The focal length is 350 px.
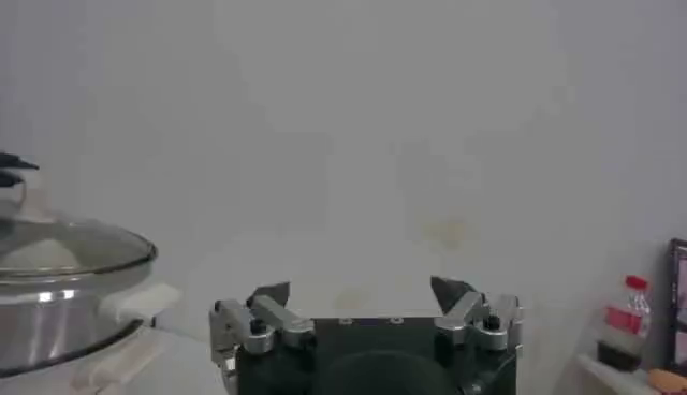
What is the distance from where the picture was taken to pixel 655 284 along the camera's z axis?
649mm

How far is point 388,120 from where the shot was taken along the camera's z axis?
2.120 feet

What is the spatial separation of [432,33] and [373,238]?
39.0 centimetres

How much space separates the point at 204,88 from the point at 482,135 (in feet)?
1.726

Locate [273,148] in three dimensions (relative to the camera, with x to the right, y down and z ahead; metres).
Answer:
(-0.137, -0.101, 0.657)

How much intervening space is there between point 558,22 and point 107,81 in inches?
33.32

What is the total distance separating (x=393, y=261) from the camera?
66.2cm

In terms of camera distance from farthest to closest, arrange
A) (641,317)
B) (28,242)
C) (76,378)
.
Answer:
(641,317), (28,242), (76,378)

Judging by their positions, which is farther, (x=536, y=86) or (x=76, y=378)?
(x=536, y=86)

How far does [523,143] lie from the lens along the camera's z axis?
64.2 cm

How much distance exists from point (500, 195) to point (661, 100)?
335 millimetres

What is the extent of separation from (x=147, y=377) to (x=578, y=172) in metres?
0.806

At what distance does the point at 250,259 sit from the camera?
671mm

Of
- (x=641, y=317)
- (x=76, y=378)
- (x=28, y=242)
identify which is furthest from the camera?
(x=641, y=317)

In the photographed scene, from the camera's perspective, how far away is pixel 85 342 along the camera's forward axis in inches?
11.96

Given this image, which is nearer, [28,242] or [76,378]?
[76,378]

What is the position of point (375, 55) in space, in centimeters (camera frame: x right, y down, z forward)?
(5.3, -26.9, 63.9)

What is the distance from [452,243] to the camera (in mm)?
657

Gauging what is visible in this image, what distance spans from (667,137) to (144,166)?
978mm

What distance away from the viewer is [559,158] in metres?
0.642

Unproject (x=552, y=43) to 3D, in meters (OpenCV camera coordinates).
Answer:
(0.374, -0.288, 0.627)

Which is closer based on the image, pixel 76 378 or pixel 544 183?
pixel 76 378

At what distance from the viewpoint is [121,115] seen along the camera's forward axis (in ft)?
2.181
